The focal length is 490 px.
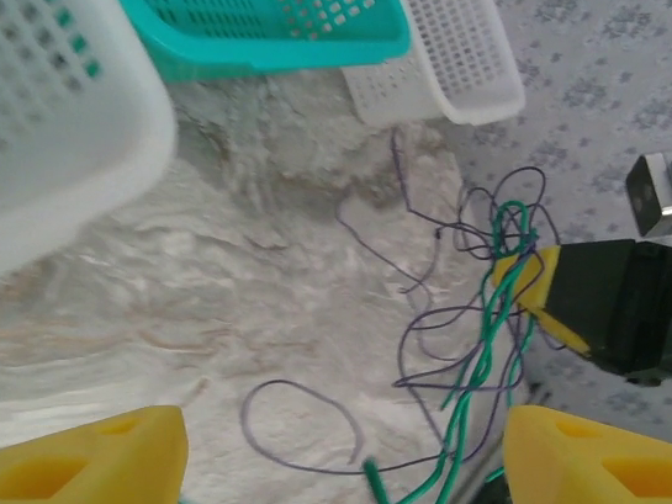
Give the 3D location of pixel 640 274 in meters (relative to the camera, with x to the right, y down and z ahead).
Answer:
(0.153, 0.011, 0.240)

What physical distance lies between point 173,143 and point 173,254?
123mm

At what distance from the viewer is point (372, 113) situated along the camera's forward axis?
47.5cm

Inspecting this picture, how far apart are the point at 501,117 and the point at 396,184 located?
0.131 m

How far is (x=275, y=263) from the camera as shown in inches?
14.26

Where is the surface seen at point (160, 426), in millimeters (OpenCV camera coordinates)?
(-29, 29, 80)

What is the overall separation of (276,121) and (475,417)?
372 millimetres

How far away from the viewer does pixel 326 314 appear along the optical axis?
38.9 centimetres

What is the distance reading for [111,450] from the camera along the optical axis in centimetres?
7.2

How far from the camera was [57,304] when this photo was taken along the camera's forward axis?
24.3 centimetres

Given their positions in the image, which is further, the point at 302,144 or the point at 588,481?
the point at 302,144

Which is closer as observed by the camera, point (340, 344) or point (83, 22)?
point (83, 22)

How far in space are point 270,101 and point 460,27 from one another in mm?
331

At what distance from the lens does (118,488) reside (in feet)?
0.214

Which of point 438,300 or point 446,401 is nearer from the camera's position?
point 446,401

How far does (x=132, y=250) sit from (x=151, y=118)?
0.116 metres

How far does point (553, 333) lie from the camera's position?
10.18 inches

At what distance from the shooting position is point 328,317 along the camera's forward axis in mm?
390

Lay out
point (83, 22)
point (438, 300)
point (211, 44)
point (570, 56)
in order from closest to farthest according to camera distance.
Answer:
point (83, 22) < point (211, 44) < point (438, 300) < point (570, 56)

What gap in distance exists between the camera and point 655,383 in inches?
9.34

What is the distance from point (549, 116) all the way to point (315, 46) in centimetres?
46.2

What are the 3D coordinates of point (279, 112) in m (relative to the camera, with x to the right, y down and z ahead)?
(-0.048, -0.117, 0.406)

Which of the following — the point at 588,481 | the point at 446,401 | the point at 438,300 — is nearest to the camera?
the point at 588,481
